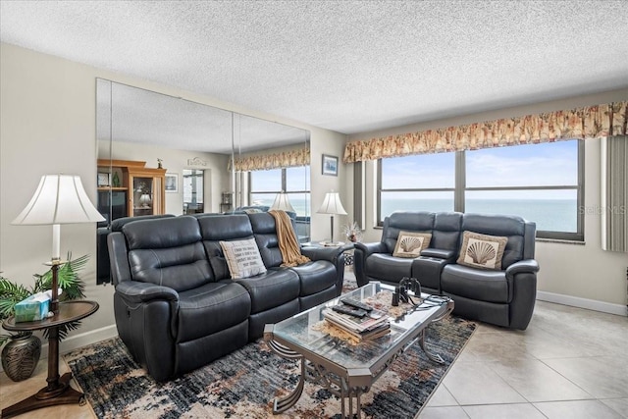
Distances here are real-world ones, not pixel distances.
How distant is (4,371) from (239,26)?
9.36 feet

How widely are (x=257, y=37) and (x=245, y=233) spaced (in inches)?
72.5

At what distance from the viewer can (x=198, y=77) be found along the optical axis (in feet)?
9.25

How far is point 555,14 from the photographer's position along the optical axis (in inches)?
74.8

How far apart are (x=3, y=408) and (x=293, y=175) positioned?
11.5ft

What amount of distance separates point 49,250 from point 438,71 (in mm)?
3580

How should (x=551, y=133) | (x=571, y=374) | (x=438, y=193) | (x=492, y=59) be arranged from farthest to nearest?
(x=438, y=193)
(x=551, y=133)
(x=492, y=59)
(x=571, y=374)

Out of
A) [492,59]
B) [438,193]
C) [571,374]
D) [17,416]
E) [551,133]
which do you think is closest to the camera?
[17,416]

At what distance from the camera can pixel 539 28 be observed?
206 cm

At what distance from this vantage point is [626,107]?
3.06 meters

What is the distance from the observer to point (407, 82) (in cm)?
300

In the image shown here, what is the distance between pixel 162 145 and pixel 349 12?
2275 millimetres

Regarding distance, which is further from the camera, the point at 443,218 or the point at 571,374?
the point at 443,218

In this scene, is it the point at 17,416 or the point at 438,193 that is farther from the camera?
the point at 438,193

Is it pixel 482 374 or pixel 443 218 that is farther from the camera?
pixel 443 218

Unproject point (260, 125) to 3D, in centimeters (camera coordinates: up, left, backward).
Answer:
(109, 69, -392)

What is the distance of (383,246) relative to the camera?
161 inches

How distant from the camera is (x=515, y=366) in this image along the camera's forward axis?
2197 millimetres

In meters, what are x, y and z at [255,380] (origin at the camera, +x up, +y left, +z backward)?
(-1.14, 0.39, -2.03)

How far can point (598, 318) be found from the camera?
10.1 ft

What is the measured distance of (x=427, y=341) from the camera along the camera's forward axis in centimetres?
255

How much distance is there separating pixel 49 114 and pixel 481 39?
131 inches

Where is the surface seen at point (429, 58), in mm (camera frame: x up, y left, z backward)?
(1234, -942, -2486)
